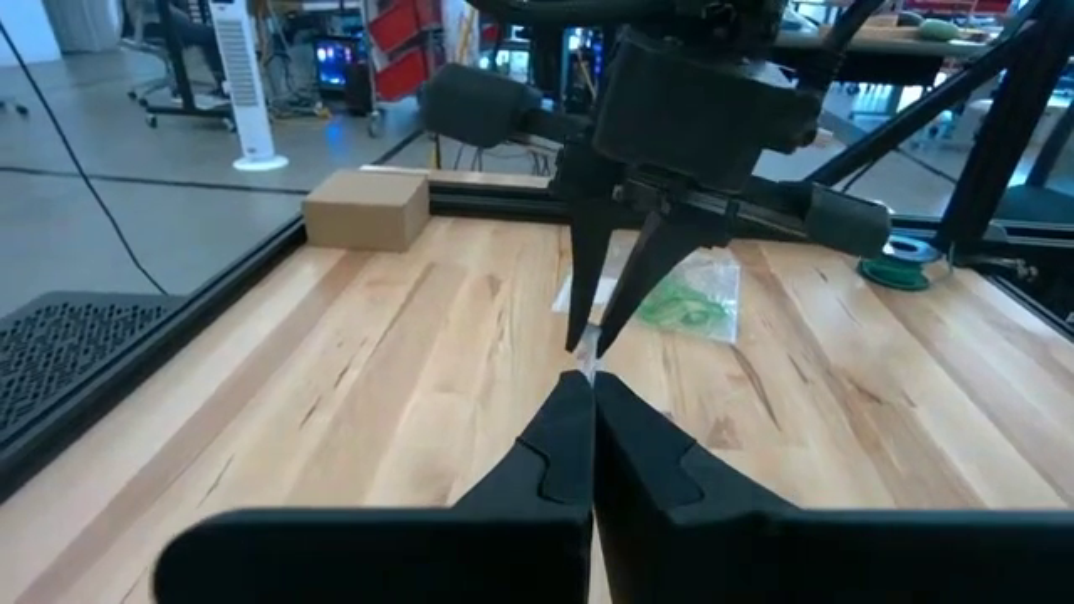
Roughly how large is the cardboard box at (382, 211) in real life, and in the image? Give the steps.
Actual size ≈ 13.0 cm
Opposite edges: (302, 206), (428, 214)
Size in the image = √((428 - 302)² + (214 - 206)²) = 126 px
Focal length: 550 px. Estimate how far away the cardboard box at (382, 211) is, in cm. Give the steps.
Distance = focal length × actual size / size in the image = 550 × 13.0 / 126 = 56.7 cm
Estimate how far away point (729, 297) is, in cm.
50.7
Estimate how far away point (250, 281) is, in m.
0.490
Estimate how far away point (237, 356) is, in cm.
40.0
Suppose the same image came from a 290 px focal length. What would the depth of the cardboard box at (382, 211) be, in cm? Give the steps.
Distance = focal length × actual size / size in the image = 290 × 13.0 / 126 = 29.9 cm
